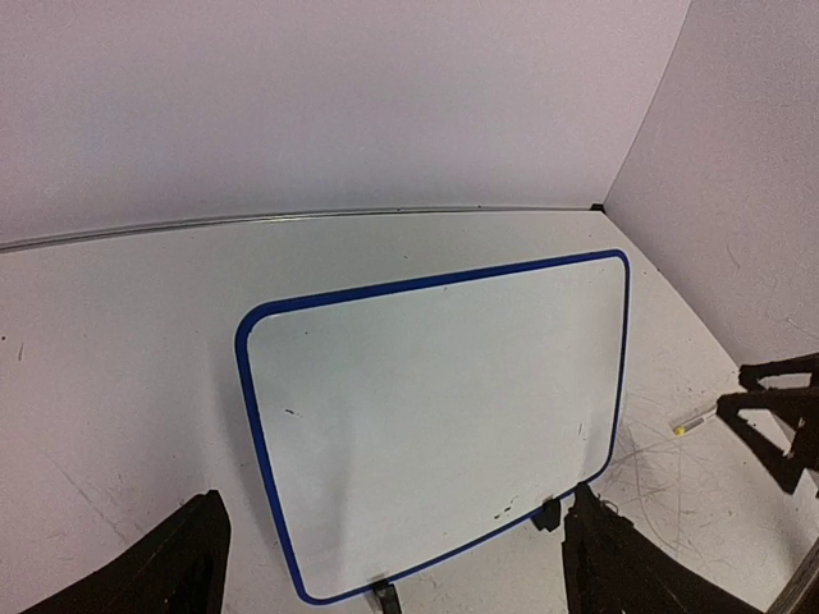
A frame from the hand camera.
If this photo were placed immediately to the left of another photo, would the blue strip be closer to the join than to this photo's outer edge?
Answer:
no
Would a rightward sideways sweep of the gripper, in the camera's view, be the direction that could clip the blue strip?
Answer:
no
